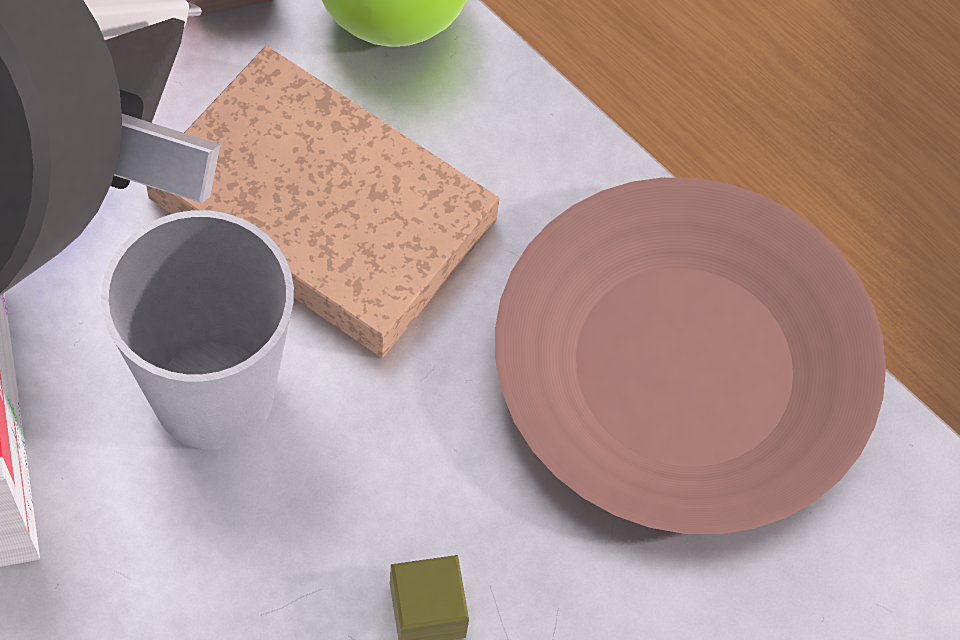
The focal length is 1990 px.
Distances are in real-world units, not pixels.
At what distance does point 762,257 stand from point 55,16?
1.829 feet

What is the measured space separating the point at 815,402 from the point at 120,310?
1.004 feet

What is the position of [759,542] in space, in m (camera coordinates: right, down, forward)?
(0.121, 0.096, 0.858)

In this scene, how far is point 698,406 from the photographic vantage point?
2.885 feet

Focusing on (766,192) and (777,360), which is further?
(766,192)

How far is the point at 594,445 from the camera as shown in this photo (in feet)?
2.832

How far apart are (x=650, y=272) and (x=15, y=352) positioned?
287 mm

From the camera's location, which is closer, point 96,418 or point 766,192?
point 96,418

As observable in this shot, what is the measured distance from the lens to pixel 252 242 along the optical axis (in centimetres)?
80.4

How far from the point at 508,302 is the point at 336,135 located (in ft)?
0.372

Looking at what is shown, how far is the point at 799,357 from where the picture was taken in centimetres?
89.1

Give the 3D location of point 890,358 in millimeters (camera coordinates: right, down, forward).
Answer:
(404, 38, 1956)

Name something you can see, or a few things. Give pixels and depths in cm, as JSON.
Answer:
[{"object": "cup", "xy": [201, 322], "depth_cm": 86.5}, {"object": "plate", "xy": [690, 355], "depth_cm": 89.0}]

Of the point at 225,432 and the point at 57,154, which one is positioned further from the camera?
the point at 225,432

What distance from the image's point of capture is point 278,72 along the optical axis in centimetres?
92.0

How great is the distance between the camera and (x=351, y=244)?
883 millimetres

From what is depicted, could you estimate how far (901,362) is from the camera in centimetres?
195.4

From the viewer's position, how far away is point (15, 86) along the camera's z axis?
37.3cm
